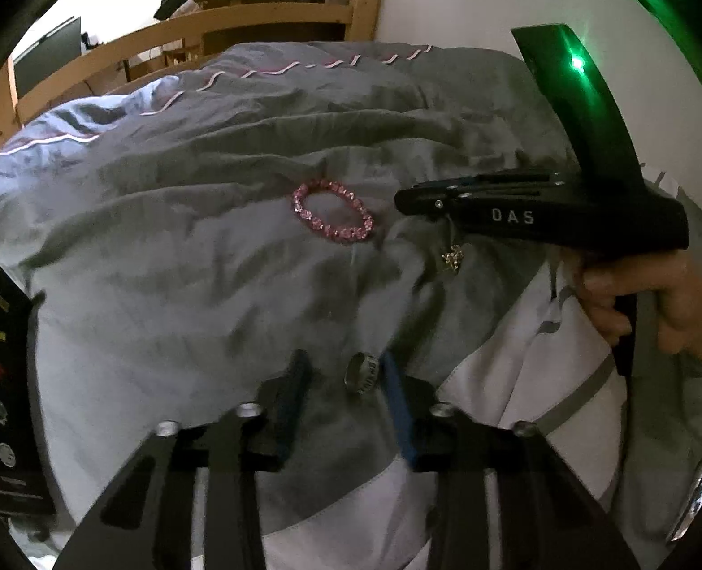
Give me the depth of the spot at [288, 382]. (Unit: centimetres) ~9.5 centimetres
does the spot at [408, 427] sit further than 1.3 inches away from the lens Yes
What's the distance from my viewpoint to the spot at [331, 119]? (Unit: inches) ~8.7 inches
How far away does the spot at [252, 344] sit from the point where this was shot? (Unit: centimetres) ~12.7 centimetres
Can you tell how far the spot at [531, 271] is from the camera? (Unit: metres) ~0.172 metres
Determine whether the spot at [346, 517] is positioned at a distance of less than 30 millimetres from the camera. No
